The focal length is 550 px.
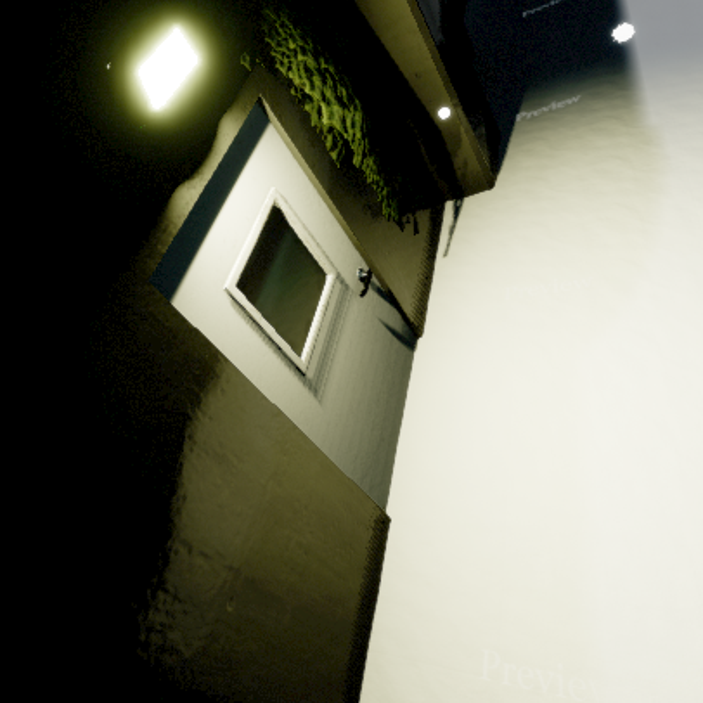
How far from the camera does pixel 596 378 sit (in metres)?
3.79

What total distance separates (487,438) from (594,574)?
3.25ft

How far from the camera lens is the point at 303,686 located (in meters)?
2.92

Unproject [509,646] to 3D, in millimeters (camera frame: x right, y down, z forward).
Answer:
(788, 1491, 3146)

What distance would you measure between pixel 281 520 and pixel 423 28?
12.6 feet

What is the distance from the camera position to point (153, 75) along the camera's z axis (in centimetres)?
214

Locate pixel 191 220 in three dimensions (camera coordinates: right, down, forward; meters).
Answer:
(-0.79, -0.64, 2.57)

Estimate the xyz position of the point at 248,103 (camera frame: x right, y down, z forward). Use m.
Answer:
(-0.59, -1.42, 2.97)

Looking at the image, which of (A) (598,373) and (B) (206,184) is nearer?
(B) (206,184)

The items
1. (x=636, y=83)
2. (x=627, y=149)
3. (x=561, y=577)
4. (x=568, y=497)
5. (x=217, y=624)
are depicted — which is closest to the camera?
(x=217, y=624)

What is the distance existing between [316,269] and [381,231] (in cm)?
96

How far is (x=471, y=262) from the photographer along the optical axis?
16.2ft

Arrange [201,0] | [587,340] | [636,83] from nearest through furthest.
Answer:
[201,0] → [587,340] → [636,83]

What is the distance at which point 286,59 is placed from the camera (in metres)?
3.22

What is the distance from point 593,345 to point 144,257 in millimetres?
3020

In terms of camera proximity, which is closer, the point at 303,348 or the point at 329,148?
the point at 303,348

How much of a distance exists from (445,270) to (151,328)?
3313 millimetres

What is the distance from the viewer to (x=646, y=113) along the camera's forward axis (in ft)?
16.5

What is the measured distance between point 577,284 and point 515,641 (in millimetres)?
2439

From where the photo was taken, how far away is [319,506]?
3.18m

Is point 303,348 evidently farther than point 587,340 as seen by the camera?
No

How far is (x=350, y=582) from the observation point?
133 inches

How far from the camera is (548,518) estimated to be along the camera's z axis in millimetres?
3427
